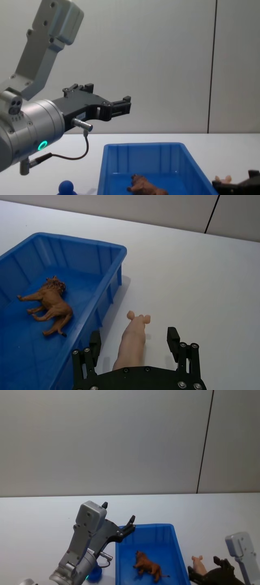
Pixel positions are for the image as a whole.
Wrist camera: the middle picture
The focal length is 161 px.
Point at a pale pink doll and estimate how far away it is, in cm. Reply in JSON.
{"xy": [133, 339], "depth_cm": 18.2}
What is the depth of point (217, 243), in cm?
40.8
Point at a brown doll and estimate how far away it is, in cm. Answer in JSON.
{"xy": [50, 304], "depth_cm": 24.1}
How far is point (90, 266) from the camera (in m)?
0.306
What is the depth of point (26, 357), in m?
0.210
